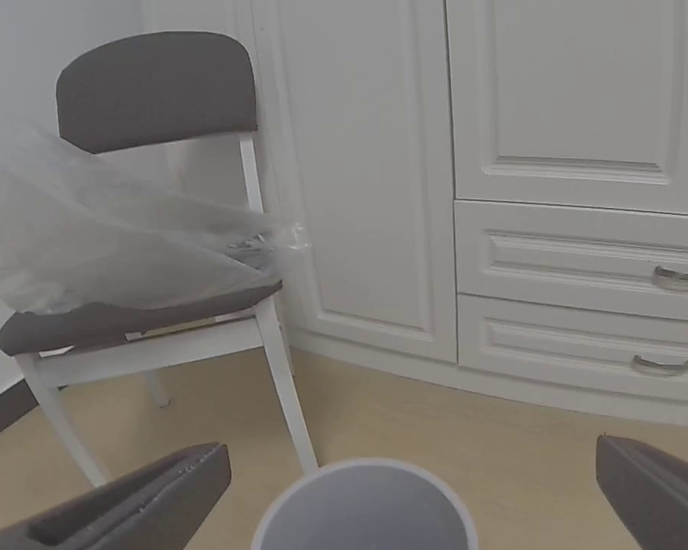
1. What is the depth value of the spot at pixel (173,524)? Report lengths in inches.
2.8
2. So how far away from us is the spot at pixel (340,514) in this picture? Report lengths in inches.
18.7
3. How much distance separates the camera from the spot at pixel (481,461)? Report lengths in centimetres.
68.2
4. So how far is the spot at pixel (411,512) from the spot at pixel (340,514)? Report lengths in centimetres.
9.0
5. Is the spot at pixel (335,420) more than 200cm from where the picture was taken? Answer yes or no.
No
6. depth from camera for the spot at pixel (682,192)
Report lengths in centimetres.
45.4
